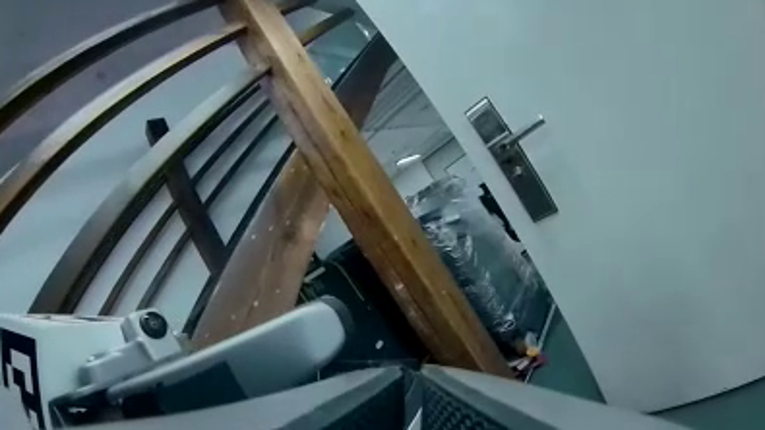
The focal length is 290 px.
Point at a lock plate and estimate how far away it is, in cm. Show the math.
Location: (508, 161)
Edges: (476, 103), (549, 215)
Size in pixels = sqrt((549 - 476)**2 + (215 - 103)**2) = 134 px
Real size ~ 34.3 cm
Depth = focal length * real size / size in pixels = 290 * 34.3 / 134 = 74.2 cm
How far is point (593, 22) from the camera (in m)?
0.502
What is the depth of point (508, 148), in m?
0.702
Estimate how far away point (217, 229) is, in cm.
191.1
